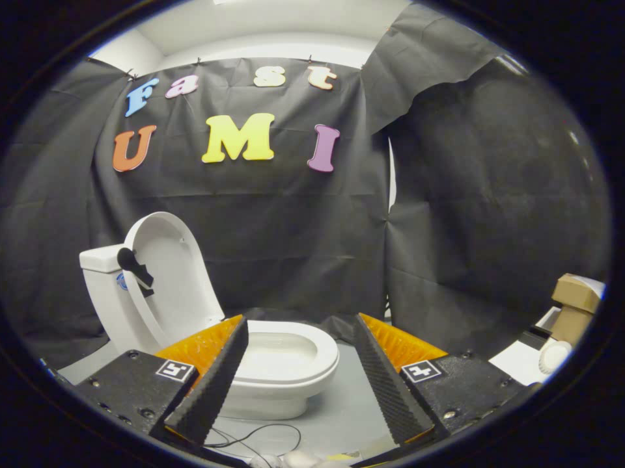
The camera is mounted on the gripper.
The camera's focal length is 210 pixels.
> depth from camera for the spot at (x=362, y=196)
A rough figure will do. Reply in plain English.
The camera is separated from the spot at (x=362, y=196) by 1.08 m.
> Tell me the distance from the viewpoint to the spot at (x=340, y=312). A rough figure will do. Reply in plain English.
Measured from the camera, the spot at (x=340, y=312) is 1.20 m away.
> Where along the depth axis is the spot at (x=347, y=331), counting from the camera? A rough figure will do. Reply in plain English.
The scene depth at the spot at (x=347, y=331) is 1.15 m.
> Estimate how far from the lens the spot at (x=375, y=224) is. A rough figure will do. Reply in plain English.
The z-distance from the camera to the spot at (x=375, y=224) is 1.09 m.
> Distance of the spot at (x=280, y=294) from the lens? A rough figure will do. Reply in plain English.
From where the picture was taken, the spot at (x=280, y=294) is about 1.20 m away.
